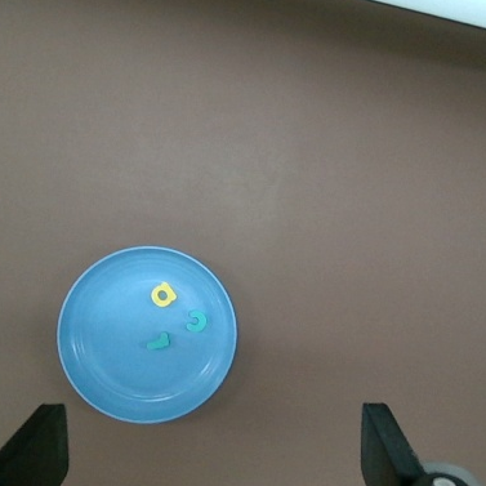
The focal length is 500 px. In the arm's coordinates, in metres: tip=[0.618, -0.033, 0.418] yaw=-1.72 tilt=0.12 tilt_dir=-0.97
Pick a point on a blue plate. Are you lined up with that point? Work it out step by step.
Blue plate: pixel (97, 361)
Where the gripper would land: (206, 278)
Error right in the picture ≈ -0.126 m
Error up in the picture ≈ -0.093 m
Picture right, in the arm's axes = (cos(yaw), sin(yaw)) = (cos(-1.72), sin(-1.72)) = (-0.149, -0.989)
Picture up, in the arm's axes = (-sin(yaw), cos(yaw)) = (0.989, -0.149)
Move = error right * picture right + error up * picture up = -0.126 * (-0.149, -0.989) + (-0.093) * (0.989, -0.149) = (-0.073, 0.138) m
Goal = tip + move = (0.618, -0.033) + (-0.073, 0.138) = (0.545, 0.105) m
Distance to move = sqrt((-0.073)^2 + 0.138^2) = 0.156 m
Lined up (within 0.02 m)? 0.156 >= 0.02, so no
